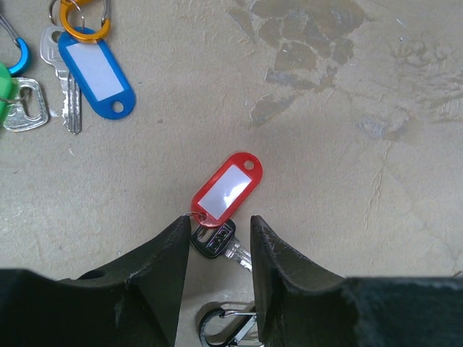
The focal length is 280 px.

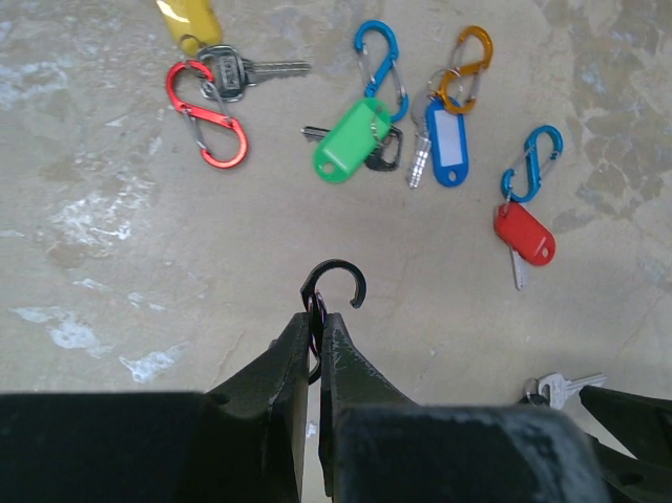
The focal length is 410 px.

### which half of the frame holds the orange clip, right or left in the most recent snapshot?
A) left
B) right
B)

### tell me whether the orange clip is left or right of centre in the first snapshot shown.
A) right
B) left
B)

